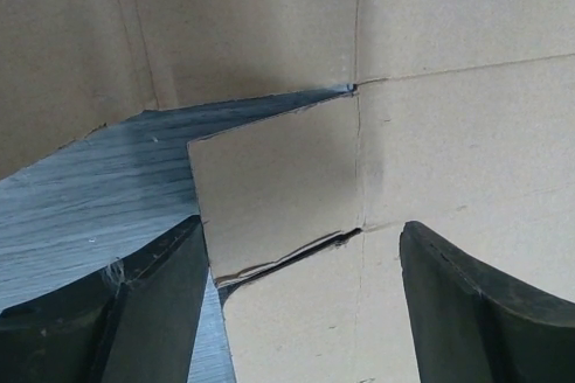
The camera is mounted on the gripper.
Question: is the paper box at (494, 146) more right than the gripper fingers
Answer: yep

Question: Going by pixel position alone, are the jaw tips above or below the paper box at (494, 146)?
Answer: below

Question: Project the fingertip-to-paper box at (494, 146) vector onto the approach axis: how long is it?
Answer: approximately 37 mm

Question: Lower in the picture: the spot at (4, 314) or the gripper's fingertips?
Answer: the spot at (4, 314)

